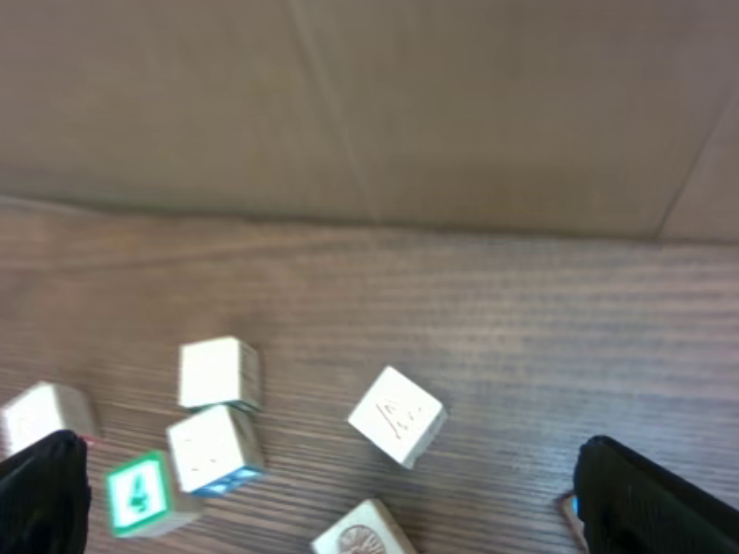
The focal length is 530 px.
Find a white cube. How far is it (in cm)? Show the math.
Pixel: (398, 415)
Edge pixels: (378, 445), (421, 387)
Apparent span = sqrt((421 - 378)^2 + (445 - 387)^2) = 72 px
Real span: about 3.0 cm
Distance = focal length * real span / apparent span = 530 * 3.0 / 72 = 22.1 cm
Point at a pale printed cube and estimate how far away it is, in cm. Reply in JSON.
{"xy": [48, 409], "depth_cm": 26.9}
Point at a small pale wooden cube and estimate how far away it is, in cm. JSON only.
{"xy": [365, 538], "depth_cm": 20.7}
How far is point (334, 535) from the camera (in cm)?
21.1
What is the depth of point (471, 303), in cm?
27.1
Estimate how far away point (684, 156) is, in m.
0.210
